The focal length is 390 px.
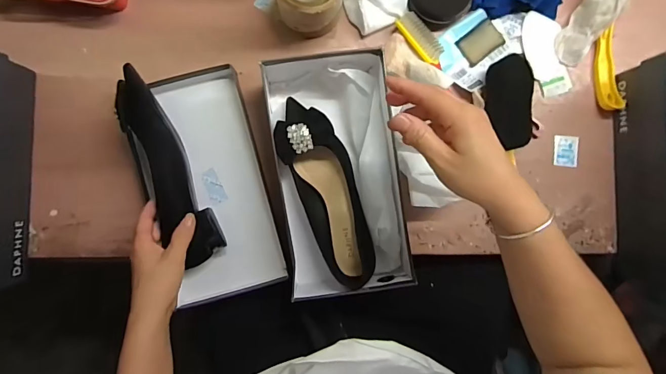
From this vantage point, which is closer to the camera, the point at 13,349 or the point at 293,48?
the point at 293,48

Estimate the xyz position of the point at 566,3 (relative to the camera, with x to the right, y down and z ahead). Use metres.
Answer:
(0.349, -0.275, 0.583)

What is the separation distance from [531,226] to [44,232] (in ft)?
2.009

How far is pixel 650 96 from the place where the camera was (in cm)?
51.4

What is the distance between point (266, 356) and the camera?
2.123 feet

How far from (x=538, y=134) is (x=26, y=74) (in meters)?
0.721

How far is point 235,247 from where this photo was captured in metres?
0.565

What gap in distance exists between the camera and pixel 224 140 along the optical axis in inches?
22.09

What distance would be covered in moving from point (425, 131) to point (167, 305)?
13.36 inches

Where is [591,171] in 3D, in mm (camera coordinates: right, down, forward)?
(383, -23, 578)

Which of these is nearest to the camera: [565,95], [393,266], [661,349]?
[393,266]

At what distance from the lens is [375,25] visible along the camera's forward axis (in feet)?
1.800

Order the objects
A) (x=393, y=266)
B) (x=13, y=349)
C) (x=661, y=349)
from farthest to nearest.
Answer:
(x=13, y=349) > (x=661, y=349) > (x=393, y=266)

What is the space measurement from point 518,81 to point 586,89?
0.135 metres

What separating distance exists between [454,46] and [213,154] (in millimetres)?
385

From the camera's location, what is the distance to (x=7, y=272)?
50.1 cm

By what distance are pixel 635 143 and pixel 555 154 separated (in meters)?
0.098

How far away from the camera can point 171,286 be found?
0.443m

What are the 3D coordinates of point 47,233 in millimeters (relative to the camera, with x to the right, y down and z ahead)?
(-399, 65, 545)

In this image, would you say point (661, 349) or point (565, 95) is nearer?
point (565, 95)

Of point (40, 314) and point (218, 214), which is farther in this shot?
point (40, 314)

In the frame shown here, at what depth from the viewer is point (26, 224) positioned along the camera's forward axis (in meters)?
0.536

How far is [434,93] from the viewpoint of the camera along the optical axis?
328 millimetres
